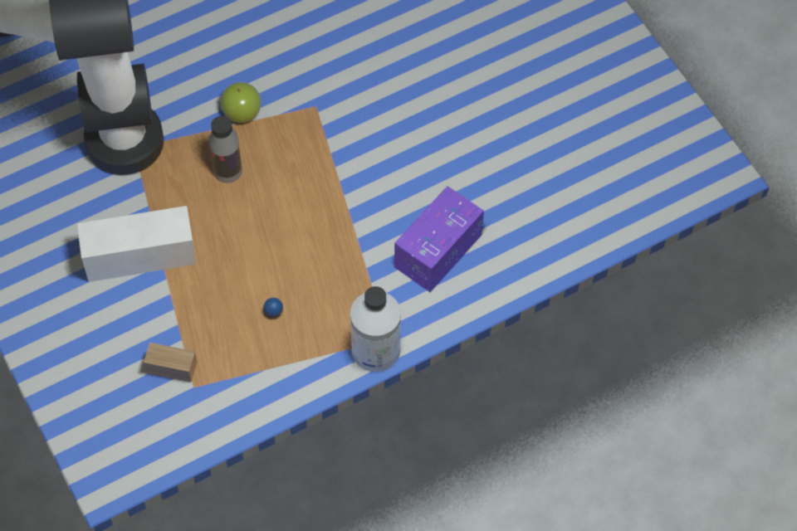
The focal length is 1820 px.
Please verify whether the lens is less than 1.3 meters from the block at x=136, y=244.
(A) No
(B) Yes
A
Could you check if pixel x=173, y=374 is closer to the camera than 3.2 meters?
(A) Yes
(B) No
A
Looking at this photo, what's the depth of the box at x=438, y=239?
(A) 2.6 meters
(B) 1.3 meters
A
